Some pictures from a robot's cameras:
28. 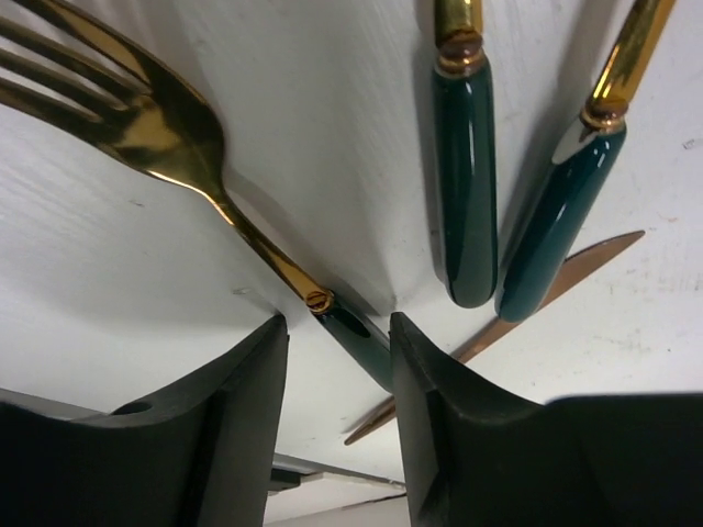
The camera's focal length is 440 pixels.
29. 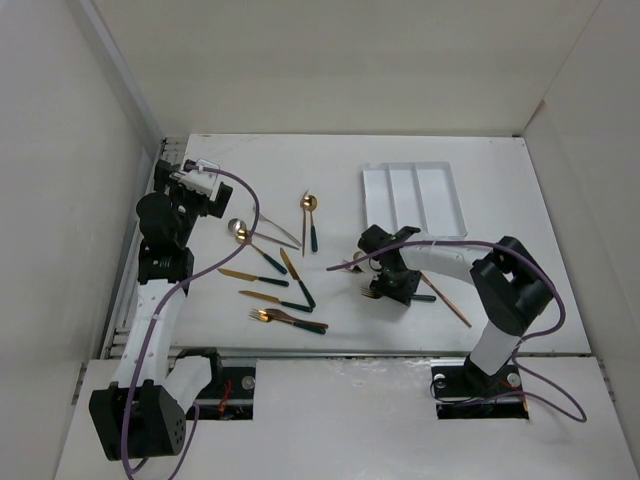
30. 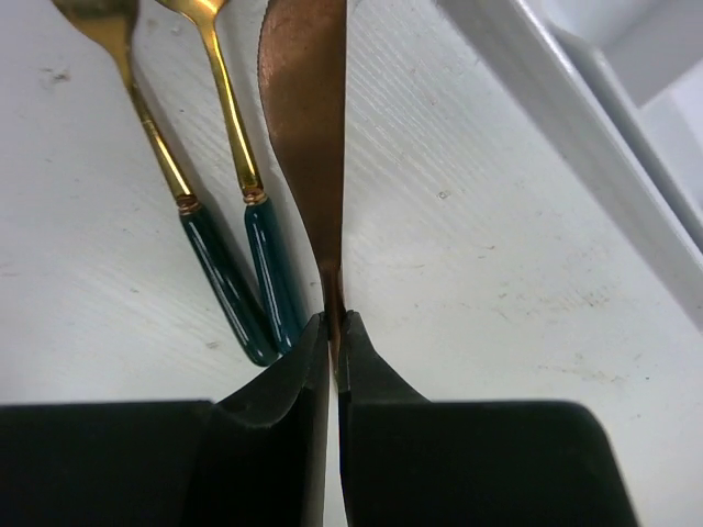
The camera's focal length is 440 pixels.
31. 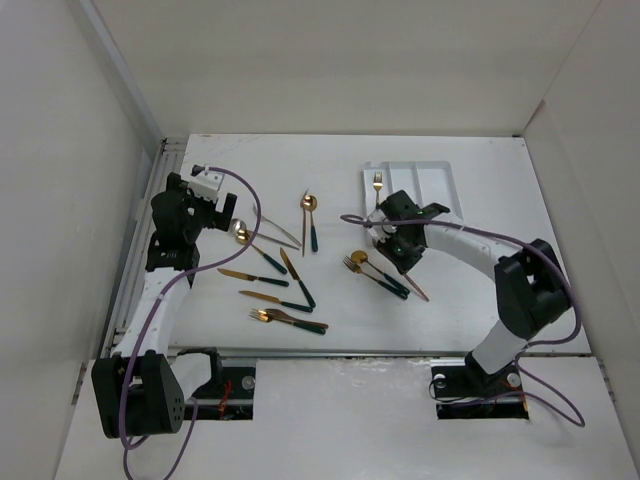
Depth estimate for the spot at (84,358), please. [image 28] The spot at (84,358) appears at a camera distance of 6.1 inches.
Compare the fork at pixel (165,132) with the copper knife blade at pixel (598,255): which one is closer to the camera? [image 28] Comparing the fork at pixel (165,132) with the copper knife blade at pixel (598,255), the nearer to the camera is the fork.
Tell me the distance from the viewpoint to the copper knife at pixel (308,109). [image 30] The copper knife at pixel (308,109) is at a depth of 4.9 inches.
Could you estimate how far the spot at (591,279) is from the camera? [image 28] The spot at (591,279) has a depth from the camera of 6.0 inches.
